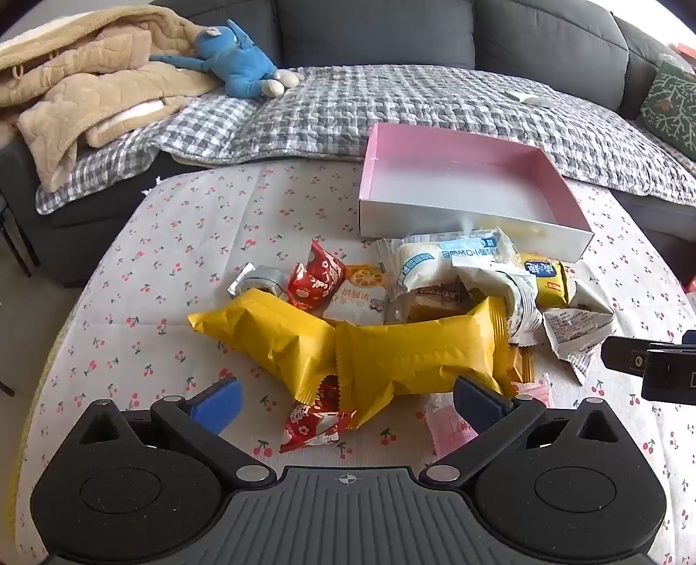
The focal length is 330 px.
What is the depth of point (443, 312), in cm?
24.1
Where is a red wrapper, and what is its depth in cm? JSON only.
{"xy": [312, 283], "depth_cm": 26.0}
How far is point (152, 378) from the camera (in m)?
0.24
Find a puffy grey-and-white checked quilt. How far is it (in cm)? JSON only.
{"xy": [327, 116], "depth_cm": 45.1}
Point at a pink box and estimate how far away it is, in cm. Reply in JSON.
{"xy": [426, 179], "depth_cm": 39.0}
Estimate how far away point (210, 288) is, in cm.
30.1
